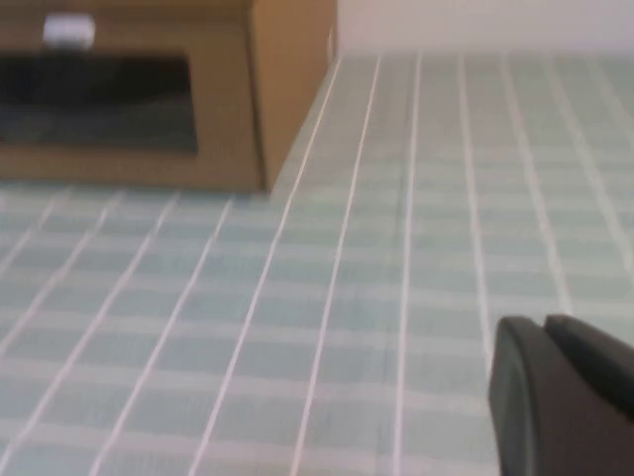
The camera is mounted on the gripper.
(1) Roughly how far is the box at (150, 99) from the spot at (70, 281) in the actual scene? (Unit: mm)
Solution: 149 mm
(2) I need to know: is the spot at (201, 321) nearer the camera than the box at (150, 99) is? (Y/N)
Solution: Y
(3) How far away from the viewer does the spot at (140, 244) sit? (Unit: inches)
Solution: 17.9 in
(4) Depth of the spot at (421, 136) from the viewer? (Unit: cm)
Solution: 57.5 cm
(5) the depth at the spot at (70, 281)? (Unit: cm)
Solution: 42.2 cm
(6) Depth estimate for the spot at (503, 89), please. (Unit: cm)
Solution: 65.4 cm
